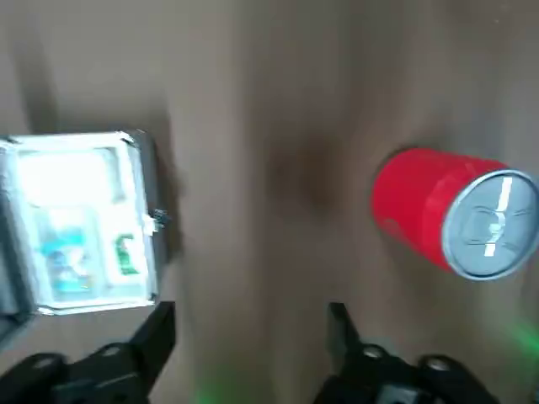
the trash can at (446, 220) depth (from camera): 17.7in
lateral correction for the trash can at (446, 220): right
